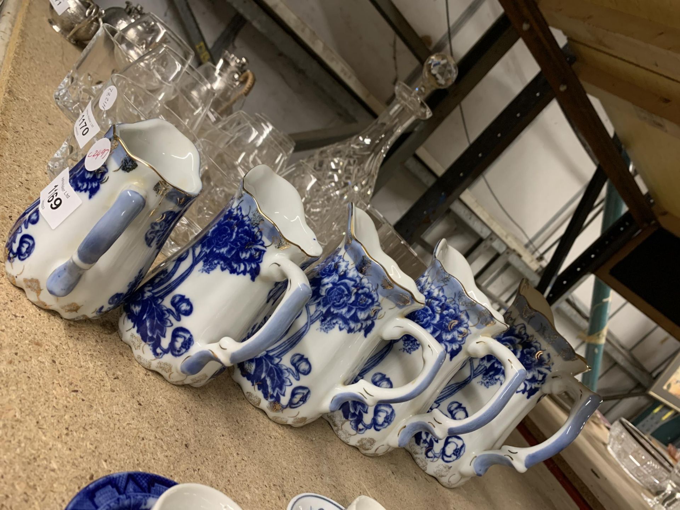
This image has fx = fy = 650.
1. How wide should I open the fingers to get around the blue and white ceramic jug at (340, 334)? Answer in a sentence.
The physical width of the blue and white ceramic jug at (340, 334) comes out to 14.0 centimeters.
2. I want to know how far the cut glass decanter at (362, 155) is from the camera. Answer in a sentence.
The cut glass decanter at (362, 155) appears at a camera distance of 71.4 centimeters.
